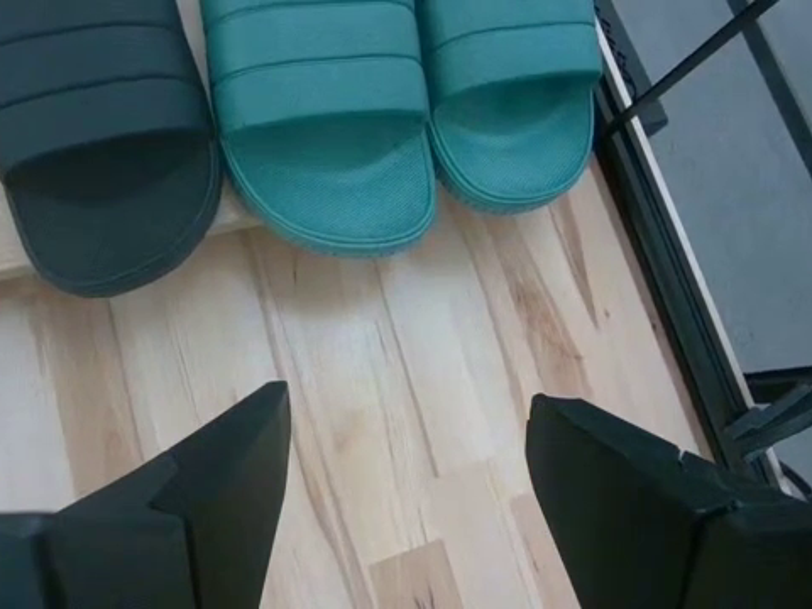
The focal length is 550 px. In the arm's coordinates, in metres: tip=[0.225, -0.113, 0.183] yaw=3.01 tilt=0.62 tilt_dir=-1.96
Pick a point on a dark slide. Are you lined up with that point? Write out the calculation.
Dark slide: at (92, 109)
Going straight down, the gripper lands at: (306, 426)
Error right in the picture ≈ -0.100 m
Error up in the picture ≈ 0.121 m
Picture right, in the arm's axes = (cos(yaw), sin(yaw)) = (cos(3.01), sin(3.01)) = (-0.991, 0.131)
Picture up, in the arm's axes = (-sin(yaw), cos(yaw)) = (-0.131, -0.991)
Move = error right × picture right + error up × picture up = -0.100 × (-0.991, 0.131) + 0.121 × (-0.131, -0.991) = (0.083, -0.133) m
Target = tip + move = (0.225, -0.113) + (0.083, -0.133) = (0.308, -0.246) m
Length of the move = √(0.083² + (-0.133)²) = 0.157 m
Lined up (within 0.02 m)? 0.157 ≥ 0.02, so no
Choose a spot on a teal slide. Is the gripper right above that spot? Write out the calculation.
Teal slide: at (317, 75)
Going straight down, the gripper lands at: (306, 426)
Error right in the picture ≈ -0.009 m
Error up in the picture ≈ 0.147 m
Picture right, in the arm's axes = (cos(yaw), sin(yaw)) = (cos(3.01), sin(3.01)) = (-0.991, 0.131)
Picture up, in the arm's axes = (-sin(yaw), cos(yaw)) = (-0.131, -0.991)
Move = error right × picture right + error up × picture up = -0.009 × (-0.991, 0.131) + 0.147 × (-0.131, -0.991) = (-0.010, -0.147) m
Target = tip + move = (0.225, -0.113) + (-0.010, -0.147) = (0.215, -0.260) m
Length of the move = √((-0.010)² + (-0.147)²) = 0.147 m
Lined up (within 0.02 m)? 0.147 ≥ 0.02, so no
